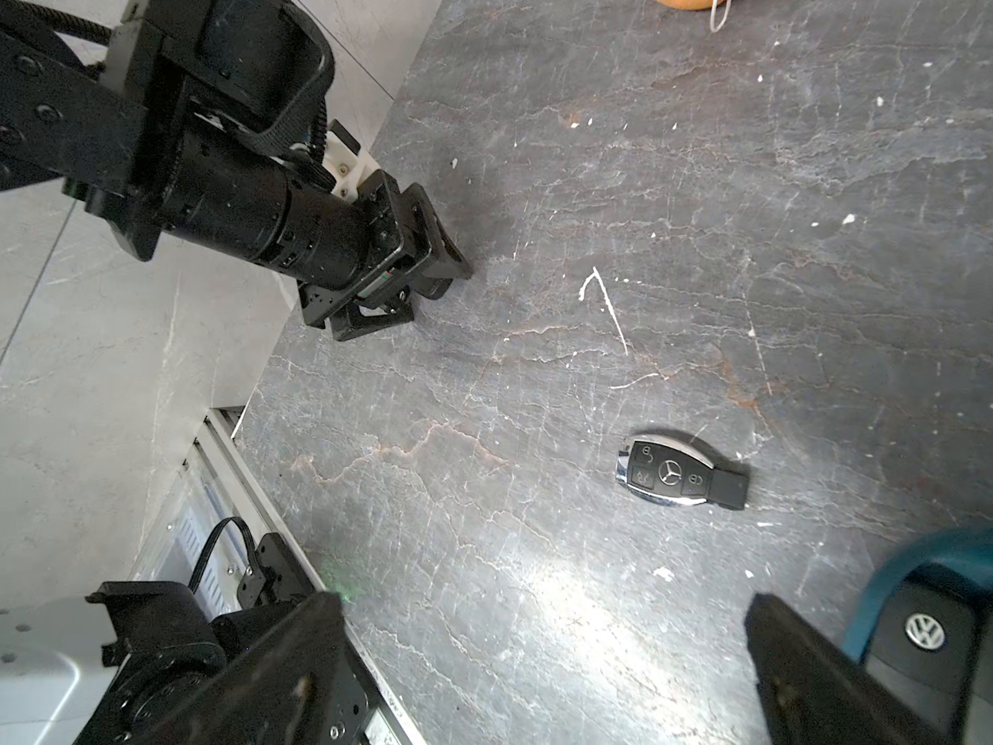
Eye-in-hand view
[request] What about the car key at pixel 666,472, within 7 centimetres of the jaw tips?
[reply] nope
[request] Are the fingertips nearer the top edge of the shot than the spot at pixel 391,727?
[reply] yep
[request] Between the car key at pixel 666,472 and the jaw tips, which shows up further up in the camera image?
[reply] the car key at pixel 666,472
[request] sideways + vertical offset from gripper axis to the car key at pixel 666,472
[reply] right by 6.5 centimetres, then down by 6.7 centimetres
